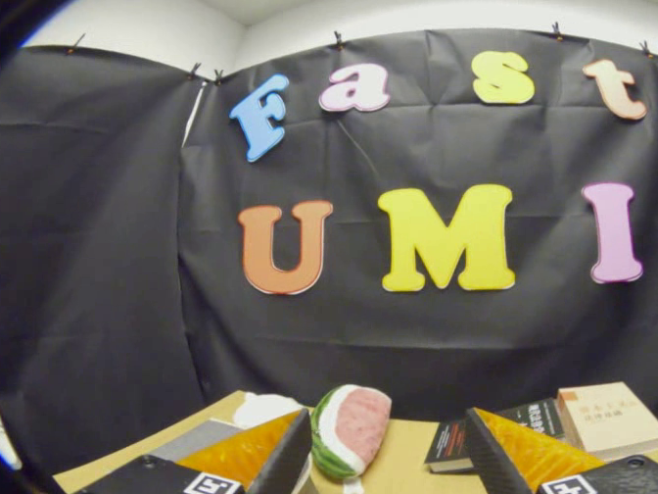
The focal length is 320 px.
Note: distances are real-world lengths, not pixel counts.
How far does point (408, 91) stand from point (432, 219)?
0.489m

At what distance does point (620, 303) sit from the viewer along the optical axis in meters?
0.551

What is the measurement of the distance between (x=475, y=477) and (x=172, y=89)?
1.760 meters

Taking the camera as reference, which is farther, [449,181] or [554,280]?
[449,181]

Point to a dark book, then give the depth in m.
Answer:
[451, 443], 0.464 m

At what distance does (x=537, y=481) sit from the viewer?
0.056 meters

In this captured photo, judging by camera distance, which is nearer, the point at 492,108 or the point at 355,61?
the point at 492,108

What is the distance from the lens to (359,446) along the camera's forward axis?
1.510ft

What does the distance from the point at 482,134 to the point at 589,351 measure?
29.83 inches

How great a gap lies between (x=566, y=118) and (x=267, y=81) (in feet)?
3.603

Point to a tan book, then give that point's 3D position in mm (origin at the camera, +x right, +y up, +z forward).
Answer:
(610, 419), at (463, -342, 291)

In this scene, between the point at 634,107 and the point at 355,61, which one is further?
the point at 355,61

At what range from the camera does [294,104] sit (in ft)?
3.457

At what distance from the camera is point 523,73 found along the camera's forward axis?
2.335 ft

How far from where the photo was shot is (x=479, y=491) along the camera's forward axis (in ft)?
1.087

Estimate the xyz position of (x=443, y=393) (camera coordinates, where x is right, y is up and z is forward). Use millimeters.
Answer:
(293, -458, 731)

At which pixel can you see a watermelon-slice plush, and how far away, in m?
(351, 431), 0.485 m

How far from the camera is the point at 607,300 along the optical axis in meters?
0.569

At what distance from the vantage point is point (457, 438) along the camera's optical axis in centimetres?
47.3

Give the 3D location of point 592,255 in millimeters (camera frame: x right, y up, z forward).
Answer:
(664, -9, 599)
